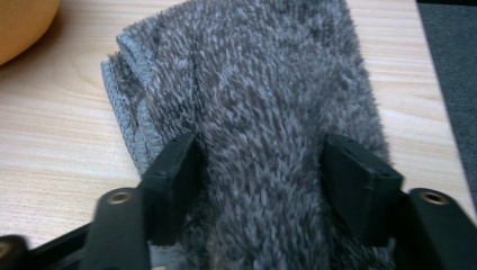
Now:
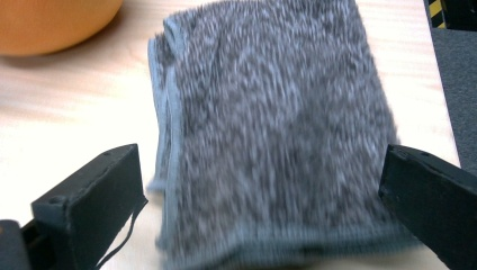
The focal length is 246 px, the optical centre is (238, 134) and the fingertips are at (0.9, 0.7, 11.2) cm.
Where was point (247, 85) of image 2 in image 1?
[233, 122]
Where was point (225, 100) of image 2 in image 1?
[210, 146]
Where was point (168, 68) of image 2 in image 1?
[135, 99]
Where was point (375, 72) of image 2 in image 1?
[369, 93]
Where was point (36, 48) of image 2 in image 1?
out of view
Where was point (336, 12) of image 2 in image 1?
[326, 16]
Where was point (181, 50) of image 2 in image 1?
[148, 77]
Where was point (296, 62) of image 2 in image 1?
[292, 84]
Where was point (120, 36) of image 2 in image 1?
[62, 49]
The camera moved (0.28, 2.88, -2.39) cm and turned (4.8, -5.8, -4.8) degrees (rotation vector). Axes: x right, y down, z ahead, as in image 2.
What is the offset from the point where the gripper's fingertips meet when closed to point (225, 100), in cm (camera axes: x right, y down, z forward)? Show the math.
In image 1: (210, 146)
Lens distortion: small
With the camera's turn undone = (210, 146) rotated by (-4.8, 5.8, 4.8) degrees = (233, 165)
Parallax in y = 165 - 100 = 65 px
Pixels from centre = 165 - 134 = 31 px
Depth = (focal length · move down - pixels from centre · move ahead) / parallax = (246 · 2.88 - 31 · (-2.39)) / 65 = (708.48 - (-74.09)) / 65 = 782.57 / 65 = 12.0 cm
Right of the camera = (x - centre x) · depth / focal length = (225 - 238) · 12.0 / 246 = -0.6 cm
Down from the camera = (y - centre y) · depth / focal length = (100 - 134) · 12.0 / 246 = -1.7 cm
Offset = (right, down, depth) - fingertips = (-0.6, -1.7, 12.0) - (0.9, 0.7, 11.2) = (-1.5, -2.4, 0.8) cm
Between the fingers? no
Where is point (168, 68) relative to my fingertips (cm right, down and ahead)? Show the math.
In image 1: (135, 99)
Lens distortion: small
With the camera's turn undone = (135, 99) rotated by (-4.8, 5.8, 4.8) degrees = (166, 114)
Parallax in y = 114 - 68 = 46 px
Pixels from centre = 114 - 134 = -20 px
Depth = (focal length · move down - pixels from centre · move ahead) / parallax = (246 · 2.88 - (-20) · (-2.39)) / 46 = (708.48 - 47.8) / 46 = 660.68 / 46 = 14.4 cm
Right of the camera = (x - centre x) · depth / focal length = (168 - 238) · 14.4 / 246 = -4.1 cm
Down from the camera = (y - centre y) · depth / focal length = (68 - 134) · 14.4 / 246 = -3.9 cm
Offset = (right, down, depth) - fingertips = (-4.1, -3.9, 14.4) - (0.9, 0.7, 11.2) = (-5.0, -4.6, 3.2) cm
Between the fingers? no
